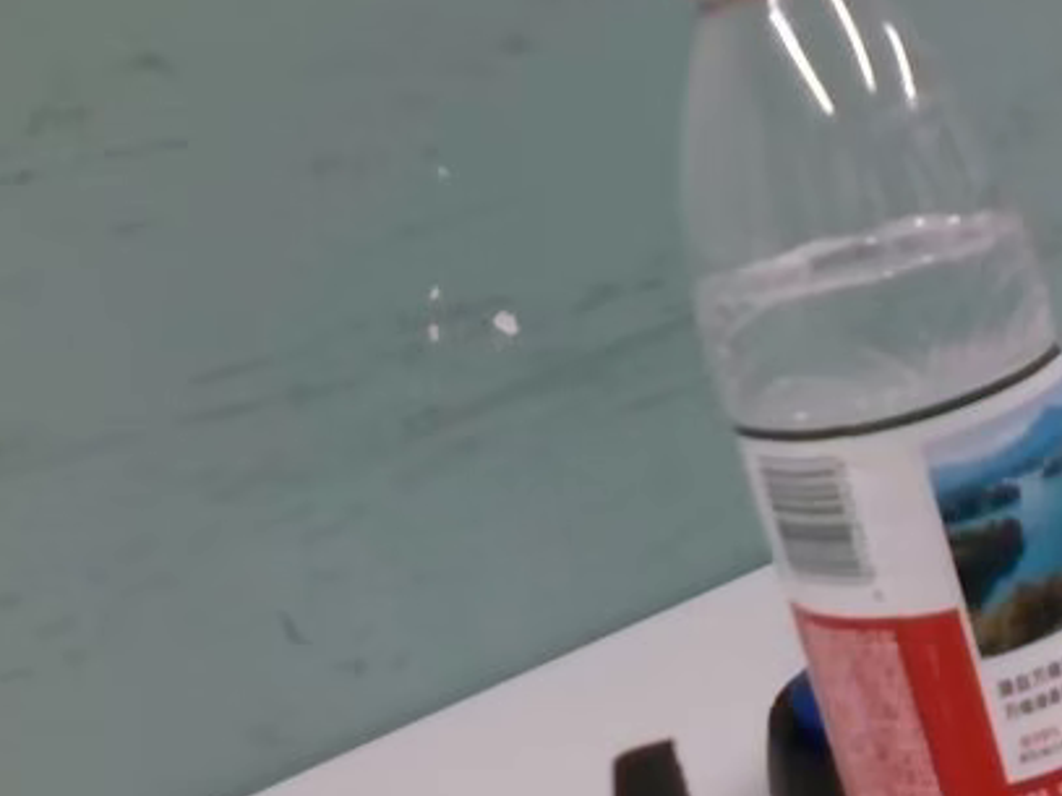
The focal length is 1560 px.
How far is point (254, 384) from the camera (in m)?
0.531
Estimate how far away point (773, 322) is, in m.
0.281
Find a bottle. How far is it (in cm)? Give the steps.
Location: (870, 290)
Edge pixels: (724, 404), (1048, 304)
Span in pixels = sqrt((1048 - 724)^2 + (404 - 304)^2) = 339 px
Physical span ≈ 6.2 cm
Depth = focal length * physical span / span in pixels = 1560 * 6.2 / 339 = 28.5 cm
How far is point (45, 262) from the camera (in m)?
0.501
